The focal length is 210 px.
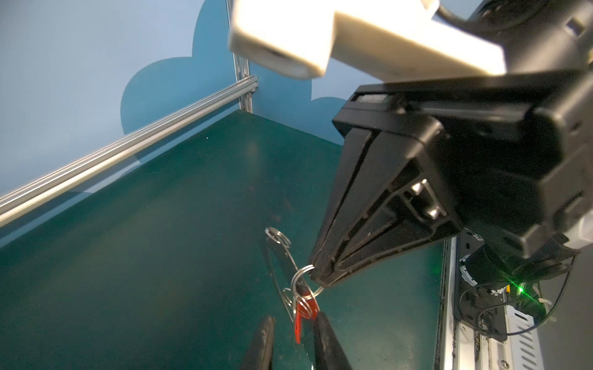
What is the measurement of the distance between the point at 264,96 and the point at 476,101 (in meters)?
0.732

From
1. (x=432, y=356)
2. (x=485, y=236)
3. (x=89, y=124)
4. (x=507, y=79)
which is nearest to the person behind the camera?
(x=507, y=79)

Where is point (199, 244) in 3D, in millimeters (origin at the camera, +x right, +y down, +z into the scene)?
(-176, 69, 397)

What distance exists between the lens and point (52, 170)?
0.392 m

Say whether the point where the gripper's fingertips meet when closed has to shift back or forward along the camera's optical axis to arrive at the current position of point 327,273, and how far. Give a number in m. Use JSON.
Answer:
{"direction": "forward", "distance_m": 0.021}

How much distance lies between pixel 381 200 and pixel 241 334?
0.304 metres

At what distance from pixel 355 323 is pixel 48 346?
0.440 metres

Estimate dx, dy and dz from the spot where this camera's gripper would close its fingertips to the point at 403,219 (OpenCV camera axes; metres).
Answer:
(0.064, -0.043, 0.024)

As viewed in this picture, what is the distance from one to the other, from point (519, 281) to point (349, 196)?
1.291 ft

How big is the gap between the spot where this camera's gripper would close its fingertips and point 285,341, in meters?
0.252

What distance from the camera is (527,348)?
1.059ft

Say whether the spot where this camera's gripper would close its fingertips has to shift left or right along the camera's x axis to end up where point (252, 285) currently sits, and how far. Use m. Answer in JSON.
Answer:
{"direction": "left", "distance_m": 0.066}

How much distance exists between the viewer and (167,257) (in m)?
0.376

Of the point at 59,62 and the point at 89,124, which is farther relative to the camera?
the point at 89,124

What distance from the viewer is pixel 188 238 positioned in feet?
1.323

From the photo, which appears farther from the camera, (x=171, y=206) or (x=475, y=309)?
(x=171, y=206)

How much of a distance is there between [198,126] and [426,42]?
67.8 centimetres

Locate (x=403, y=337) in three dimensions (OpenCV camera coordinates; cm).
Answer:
(17.4, 19.1, 32.1)

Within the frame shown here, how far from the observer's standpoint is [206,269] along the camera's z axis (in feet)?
1.207

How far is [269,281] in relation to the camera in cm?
36.1

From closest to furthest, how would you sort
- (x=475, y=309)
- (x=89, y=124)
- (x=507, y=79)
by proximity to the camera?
(x=507, y=79) < (x=475, y=309) < (x=89, y=124)

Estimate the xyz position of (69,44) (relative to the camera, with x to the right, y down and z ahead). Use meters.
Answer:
(-0.377, -0.258, 0.353)

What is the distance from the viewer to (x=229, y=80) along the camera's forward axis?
0.665 m

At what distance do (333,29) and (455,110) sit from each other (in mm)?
52

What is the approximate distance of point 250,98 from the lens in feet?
2.419

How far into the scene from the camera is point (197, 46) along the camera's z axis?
1.774 ft
